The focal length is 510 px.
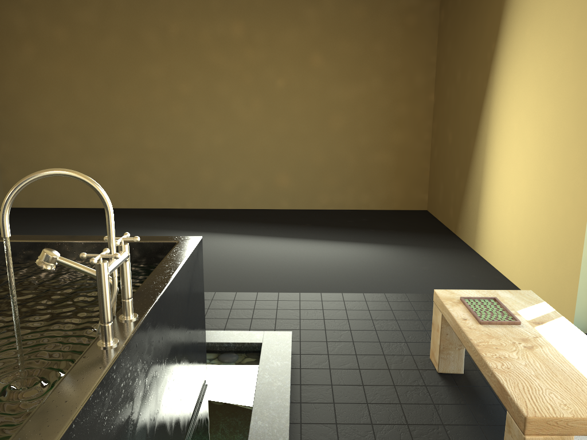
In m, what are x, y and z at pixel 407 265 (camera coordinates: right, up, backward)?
(0.98, -0.46, -4.36)

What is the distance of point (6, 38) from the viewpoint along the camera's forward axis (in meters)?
6.18

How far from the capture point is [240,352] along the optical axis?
2812 millimetres

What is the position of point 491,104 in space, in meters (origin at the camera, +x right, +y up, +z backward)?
(1.72, 0.93, -4.41)

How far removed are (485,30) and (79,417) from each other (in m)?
4.61

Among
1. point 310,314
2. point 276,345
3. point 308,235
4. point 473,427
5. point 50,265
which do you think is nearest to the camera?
point 50,265

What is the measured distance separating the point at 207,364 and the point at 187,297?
2.49 feet

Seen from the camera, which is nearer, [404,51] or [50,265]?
[50,265]

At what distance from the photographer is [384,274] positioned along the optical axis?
4.14 meters

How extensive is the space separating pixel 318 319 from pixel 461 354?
97 cm

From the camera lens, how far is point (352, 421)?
7.33 feet

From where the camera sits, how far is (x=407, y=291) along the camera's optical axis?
3757mm

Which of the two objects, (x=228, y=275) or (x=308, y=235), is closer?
(x=228, y=275)

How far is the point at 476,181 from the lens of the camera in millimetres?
4762

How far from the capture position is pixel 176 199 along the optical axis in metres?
6.58

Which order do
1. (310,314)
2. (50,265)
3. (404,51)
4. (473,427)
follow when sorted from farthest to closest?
(404,51), (310,314), (473,427), (50,265)

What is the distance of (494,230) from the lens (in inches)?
170

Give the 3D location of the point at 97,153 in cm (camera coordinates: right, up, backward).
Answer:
(-250, 75, -647)

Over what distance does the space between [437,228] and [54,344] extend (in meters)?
4.69

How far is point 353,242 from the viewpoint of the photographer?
5.06 metres

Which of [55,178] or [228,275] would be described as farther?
[55,178]

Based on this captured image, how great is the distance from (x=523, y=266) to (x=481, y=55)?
2048mm

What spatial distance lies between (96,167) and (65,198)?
0.60 m
